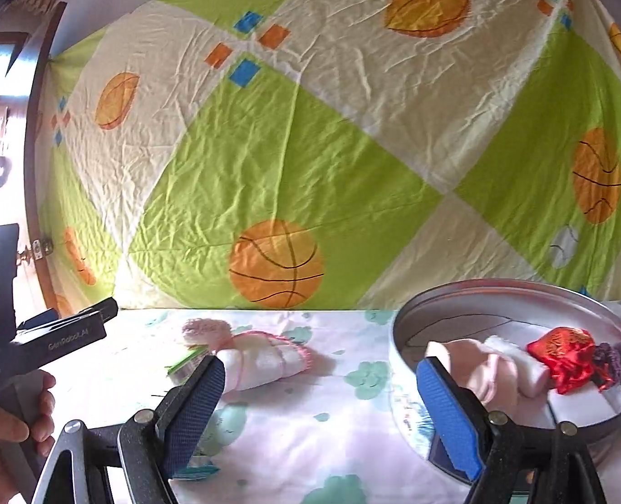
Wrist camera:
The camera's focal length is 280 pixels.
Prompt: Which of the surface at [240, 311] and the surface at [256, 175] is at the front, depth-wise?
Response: the surface at [256, 175]

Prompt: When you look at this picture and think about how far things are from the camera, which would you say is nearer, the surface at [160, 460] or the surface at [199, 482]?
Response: the surface at [160, 460]

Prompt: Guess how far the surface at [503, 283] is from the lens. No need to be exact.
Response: about 0.30 meters

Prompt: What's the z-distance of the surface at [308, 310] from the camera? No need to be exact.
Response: about 0.43 meters

